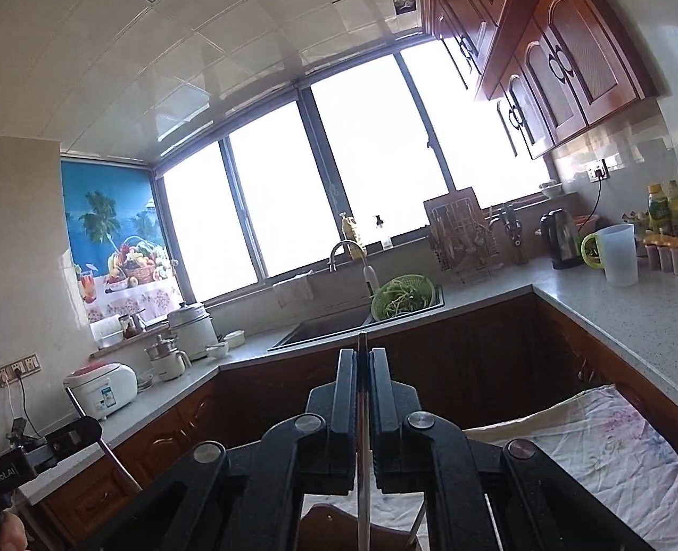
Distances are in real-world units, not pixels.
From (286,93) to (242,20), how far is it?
0.824m

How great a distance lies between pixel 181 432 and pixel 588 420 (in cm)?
135.5

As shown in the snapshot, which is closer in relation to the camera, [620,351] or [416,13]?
[620,351]

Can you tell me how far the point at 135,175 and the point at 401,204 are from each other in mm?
1974

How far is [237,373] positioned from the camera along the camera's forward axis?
4.770 feet

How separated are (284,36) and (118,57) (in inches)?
34.00

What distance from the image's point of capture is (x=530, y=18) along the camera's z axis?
676 mm

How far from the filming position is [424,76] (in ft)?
5.660

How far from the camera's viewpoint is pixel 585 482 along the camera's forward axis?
0.269 m

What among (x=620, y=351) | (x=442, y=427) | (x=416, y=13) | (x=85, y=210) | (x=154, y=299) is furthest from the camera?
(x=154, y=299)

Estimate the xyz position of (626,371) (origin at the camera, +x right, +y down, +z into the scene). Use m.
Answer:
(0.550, 0.189, 0.429)

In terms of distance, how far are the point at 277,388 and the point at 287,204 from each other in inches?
46.90

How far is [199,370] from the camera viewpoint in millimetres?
1479

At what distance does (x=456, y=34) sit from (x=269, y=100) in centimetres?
131.2

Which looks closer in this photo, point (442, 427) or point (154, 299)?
point (442, 427)

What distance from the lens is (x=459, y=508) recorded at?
1.79 inches

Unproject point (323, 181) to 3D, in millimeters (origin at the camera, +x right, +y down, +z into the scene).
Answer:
(-98, -582, 1986)

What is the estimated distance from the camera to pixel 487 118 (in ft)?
5.400

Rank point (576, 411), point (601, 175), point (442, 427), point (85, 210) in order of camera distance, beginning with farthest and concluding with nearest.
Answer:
point (85, 210), point (601, 175), point (576, 411), point (442, 427)

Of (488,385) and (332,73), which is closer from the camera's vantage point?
(488,385)

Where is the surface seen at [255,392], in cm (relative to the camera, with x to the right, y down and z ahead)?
(-39.9, 54.7, 144.5)

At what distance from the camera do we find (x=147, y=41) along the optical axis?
3.232 feet

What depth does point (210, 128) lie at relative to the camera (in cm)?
212.6
